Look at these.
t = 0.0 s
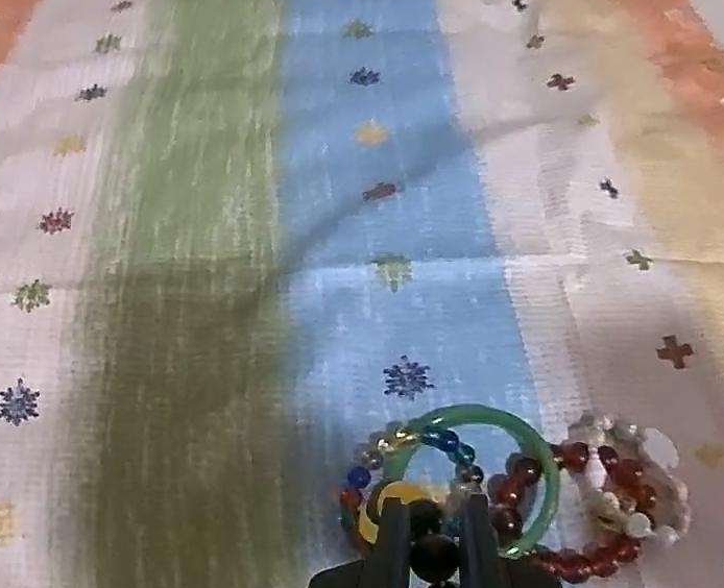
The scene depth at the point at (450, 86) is 16.8 inches.
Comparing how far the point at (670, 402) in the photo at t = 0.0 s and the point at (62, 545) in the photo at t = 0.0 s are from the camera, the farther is the point at (670, 402) in the photo at t = 0.0 s.
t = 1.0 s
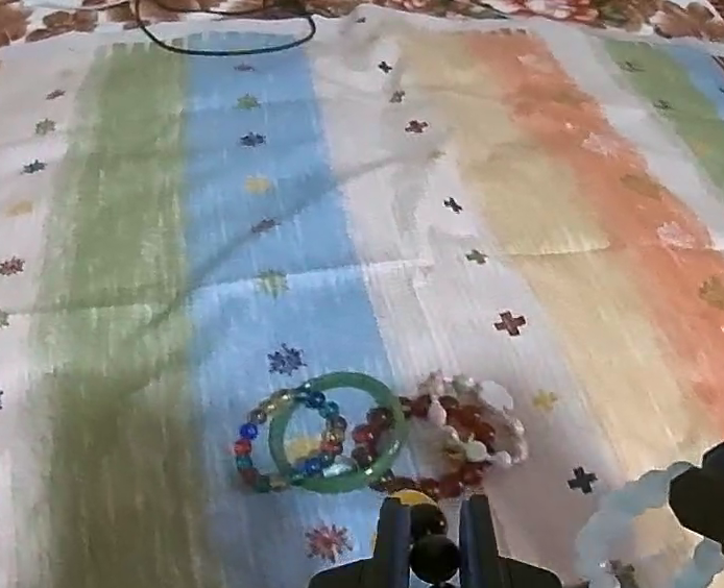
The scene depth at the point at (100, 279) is 16.0 inches.
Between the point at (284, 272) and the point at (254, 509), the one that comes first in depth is the point at (254, 509).
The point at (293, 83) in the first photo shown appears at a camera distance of 16.4 inches.
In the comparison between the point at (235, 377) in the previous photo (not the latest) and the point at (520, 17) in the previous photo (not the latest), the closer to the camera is the point at (235, 377) in the previous photo (not the latest).
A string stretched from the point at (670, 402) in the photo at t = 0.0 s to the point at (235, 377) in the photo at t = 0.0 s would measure 8.4 inches.
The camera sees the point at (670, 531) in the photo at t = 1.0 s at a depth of 12.1 inches.
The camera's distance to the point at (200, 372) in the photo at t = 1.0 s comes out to 14.4 inches.
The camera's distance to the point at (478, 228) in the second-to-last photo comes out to 13.7 inches.
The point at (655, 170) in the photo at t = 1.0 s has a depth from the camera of 22.3 inches.
